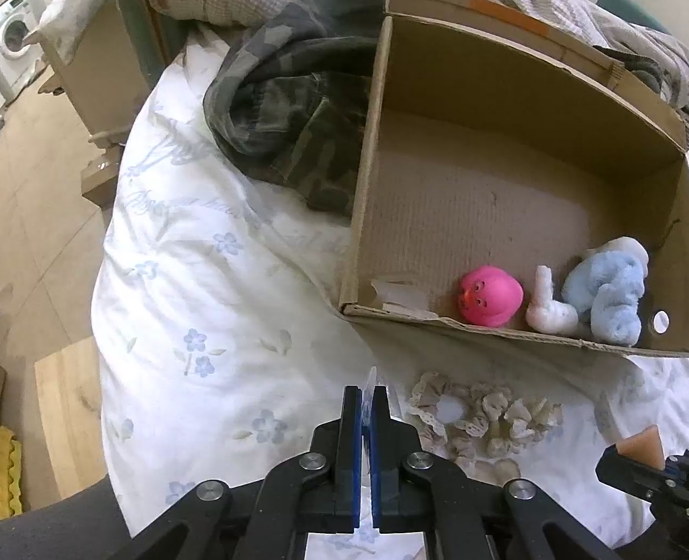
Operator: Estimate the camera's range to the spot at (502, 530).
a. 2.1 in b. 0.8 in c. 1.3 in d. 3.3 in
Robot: a
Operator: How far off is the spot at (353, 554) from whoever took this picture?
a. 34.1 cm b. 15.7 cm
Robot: b
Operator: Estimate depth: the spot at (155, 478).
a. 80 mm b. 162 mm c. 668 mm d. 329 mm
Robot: b
